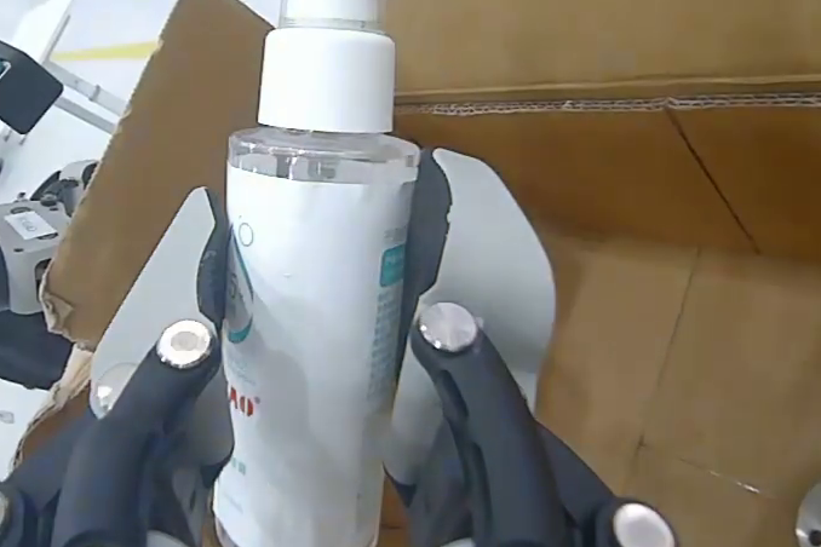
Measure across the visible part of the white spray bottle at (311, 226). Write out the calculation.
Physical size ≈ 3.5 cm
Opposite edges: (231, 218), (404, 237)
Apparent size = √((404 - 231)² + (237 - 218)²) = 174 px
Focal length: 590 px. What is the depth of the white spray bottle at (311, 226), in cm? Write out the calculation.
Depth = focal length × physical size / apparent size = 590 × 3.5 / 174 = 11.9 cm
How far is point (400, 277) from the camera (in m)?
0.119
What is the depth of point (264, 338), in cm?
11.8
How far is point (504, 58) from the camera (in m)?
0.238
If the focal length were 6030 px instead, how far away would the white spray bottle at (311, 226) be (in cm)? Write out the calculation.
Depth = focal length × physical size / apparent size = 6030 × 3.5 / 174 = 121.3 cm
